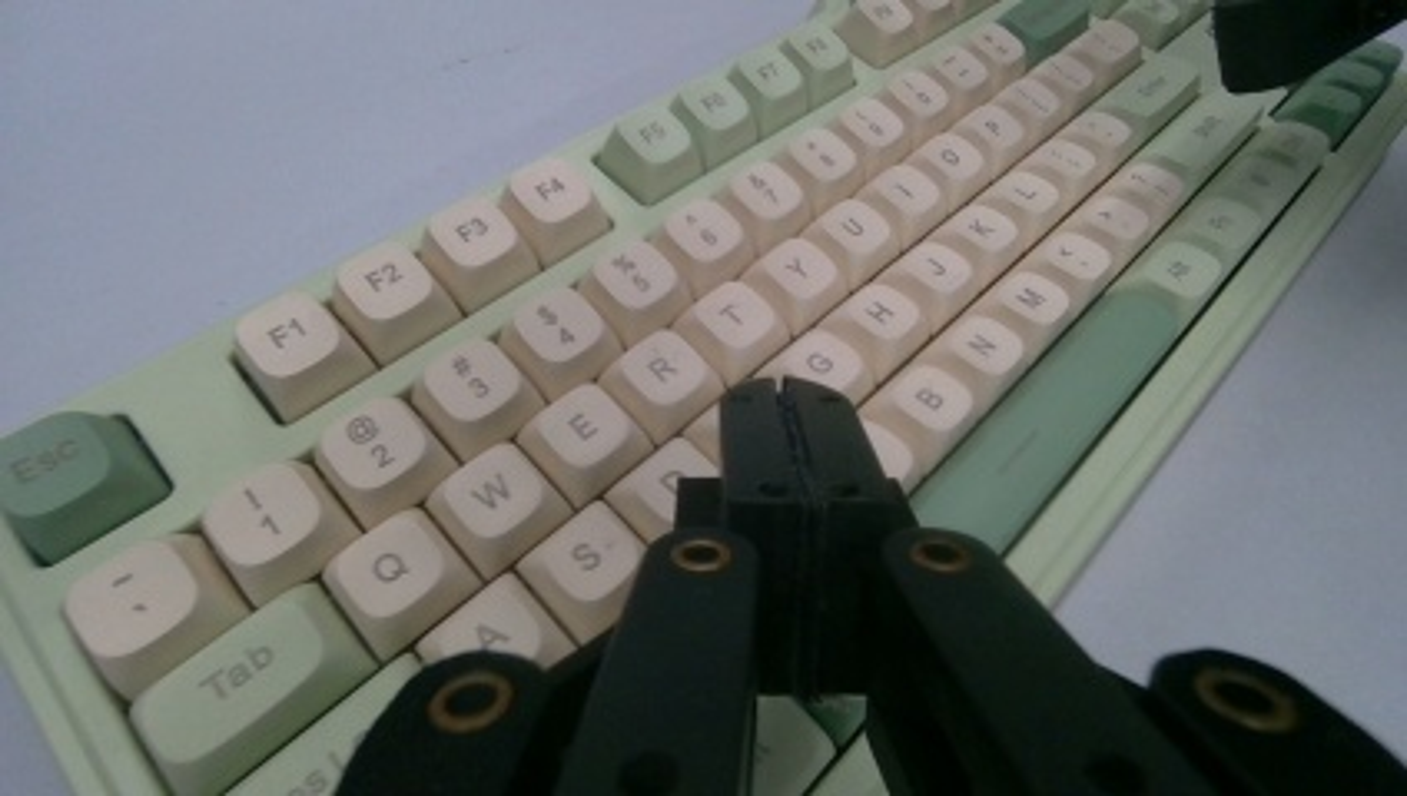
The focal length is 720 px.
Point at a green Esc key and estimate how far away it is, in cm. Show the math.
Location: (74, 482)
Edges: (42, 422), (108, 533)
Size in the image = √((108 - 42)² + (533 - 422)²) = 129 px
True size ≈ 2.0 cm
Depth = focal length · true size / size in the image = 720 · 2.0 / 129 = 11.2 cm
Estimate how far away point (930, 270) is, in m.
0.155
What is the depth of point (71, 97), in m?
0.215
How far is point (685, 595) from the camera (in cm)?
6.3
